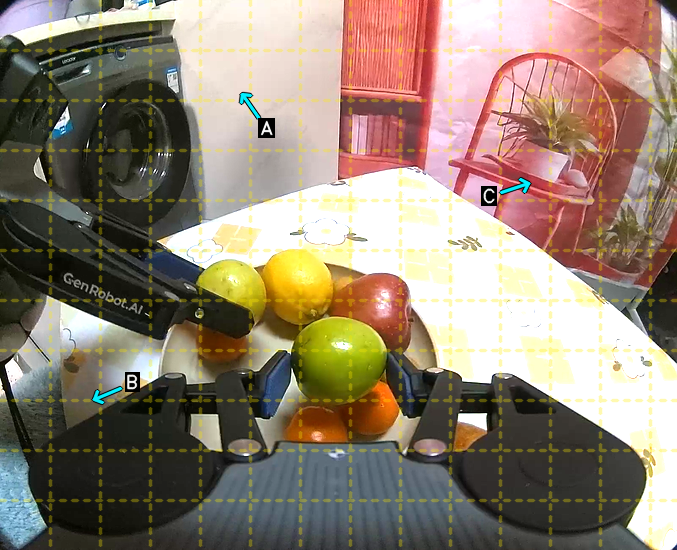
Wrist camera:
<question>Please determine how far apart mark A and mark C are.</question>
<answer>95.6cm.</answer>
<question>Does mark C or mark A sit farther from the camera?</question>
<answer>Mark A.</answer>
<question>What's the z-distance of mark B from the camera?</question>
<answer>18.0cm.</answer>
